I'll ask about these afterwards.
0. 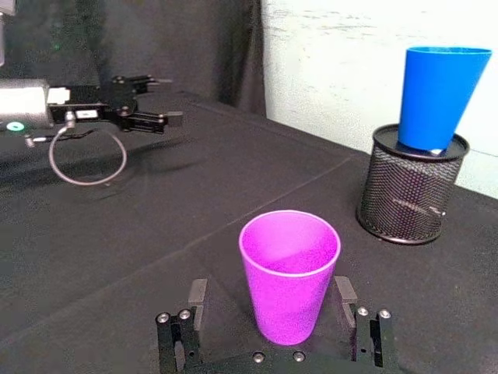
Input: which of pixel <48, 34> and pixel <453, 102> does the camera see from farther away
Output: Pixel <48, 34>.
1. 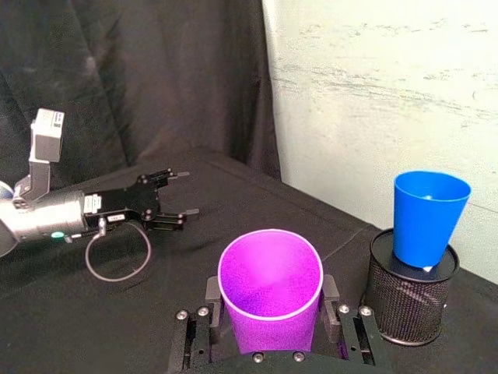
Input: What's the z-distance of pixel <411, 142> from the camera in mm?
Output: Approximately 693 mm.
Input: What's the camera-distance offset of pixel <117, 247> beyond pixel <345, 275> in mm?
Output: Approximately 99 mm.
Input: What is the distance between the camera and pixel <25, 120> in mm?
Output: Approximately 705 mm.
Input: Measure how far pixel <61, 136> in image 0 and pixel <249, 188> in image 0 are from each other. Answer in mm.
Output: Approximately 237 mm.
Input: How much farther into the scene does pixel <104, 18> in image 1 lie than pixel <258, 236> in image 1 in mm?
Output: Approximately 534 mm.
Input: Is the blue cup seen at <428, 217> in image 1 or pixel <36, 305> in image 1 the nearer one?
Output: The blue cup seen at <428, 217> in image 1.
